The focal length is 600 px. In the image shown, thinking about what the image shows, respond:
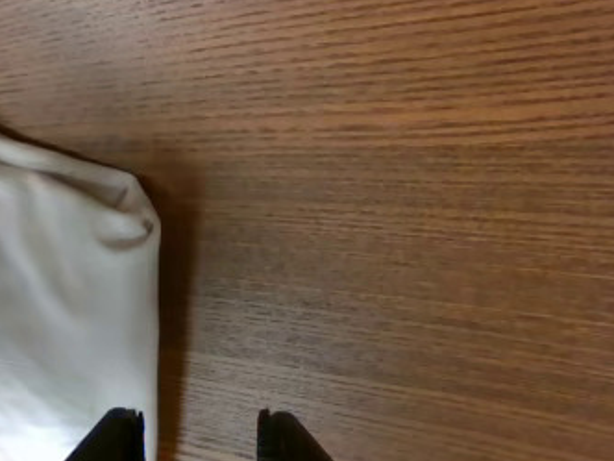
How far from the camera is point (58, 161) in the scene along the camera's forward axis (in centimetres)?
23.0

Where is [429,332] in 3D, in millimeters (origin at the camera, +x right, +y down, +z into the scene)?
(39, 33, 206)

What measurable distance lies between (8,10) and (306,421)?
198 millimetres

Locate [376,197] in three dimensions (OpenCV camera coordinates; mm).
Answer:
(21, -11, 197)

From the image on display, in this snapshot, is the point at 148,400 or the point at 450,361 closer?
the point at 450,361

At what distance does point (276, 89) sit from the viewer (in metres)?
0.20

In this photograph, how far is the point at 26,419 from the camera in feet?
0.86

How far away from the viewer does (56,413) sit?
0.26 m

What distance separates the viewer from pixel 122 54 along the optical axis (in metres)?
0.21

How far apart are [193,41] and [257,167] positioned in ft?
0.16

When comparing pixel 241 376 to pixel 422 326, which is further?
pixel 241 376

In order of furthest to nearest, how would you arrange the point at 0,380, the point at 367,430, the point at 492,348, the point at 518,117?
1. the point at 0,380
2. the point at 367,430
3. the point at 492,348
4. the point at 518,117

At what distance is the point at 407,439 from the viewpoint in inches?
8.70

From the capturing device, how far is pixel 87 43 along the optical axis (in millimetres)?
212

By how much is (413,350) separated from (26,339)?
161mm

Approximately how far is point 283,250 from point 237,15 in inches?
3.18

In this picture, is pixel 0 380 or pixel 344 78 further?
pixel 0 380

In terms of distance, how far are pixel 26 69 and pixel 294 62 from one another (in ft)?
0.37

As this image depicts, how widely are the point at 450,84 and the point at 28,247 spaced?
6.77 inches

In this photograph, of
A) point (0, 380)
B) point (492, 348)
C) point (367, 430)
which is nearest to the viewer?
point (492, 348)

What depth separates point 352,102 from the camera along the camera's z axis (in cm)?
19.0

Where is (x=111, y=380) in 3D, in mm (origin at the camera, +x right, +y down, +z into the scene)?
(-81, 62, 240)

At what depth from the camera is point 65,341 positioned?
24.2 centimetres
